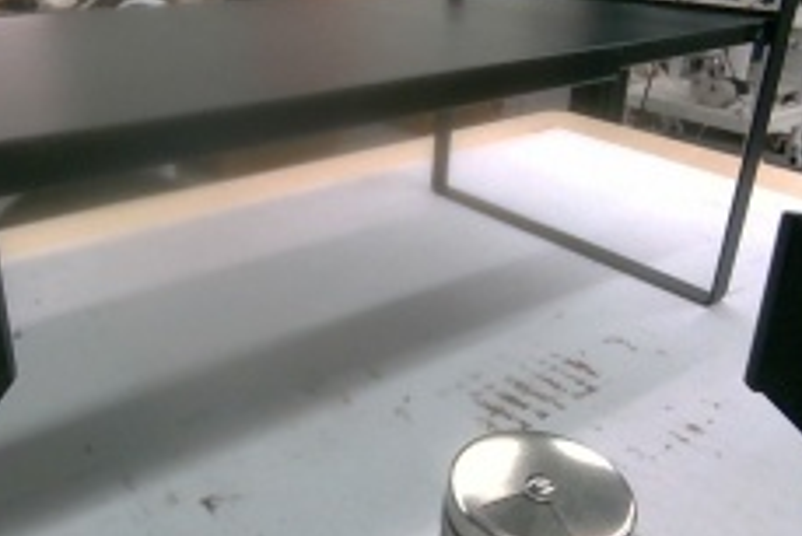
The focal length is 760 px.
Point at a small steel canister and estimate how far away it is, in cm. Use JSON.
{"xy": [541, 506], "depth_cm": 16.2}
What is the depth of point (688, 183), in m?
0.571
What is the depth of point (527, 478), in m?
0.169
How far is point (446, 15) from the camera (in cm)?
36.5
